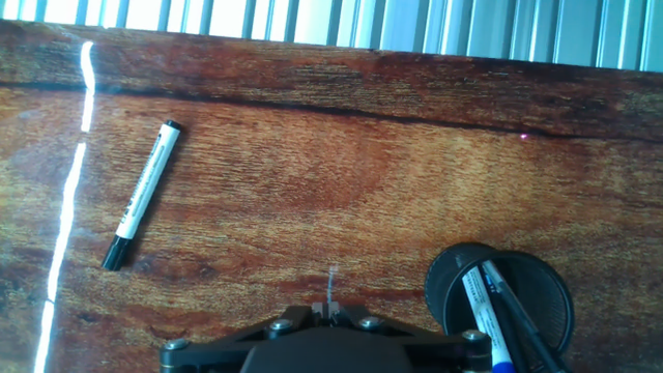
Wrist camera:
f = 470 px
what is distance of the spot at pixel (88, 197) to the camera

roughly 17.2 in

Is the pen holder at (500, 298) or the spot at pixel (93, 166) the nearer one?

the pen holder at (500, 298)

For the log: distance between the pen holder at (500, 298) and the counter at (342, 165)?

roughly 6.9 in

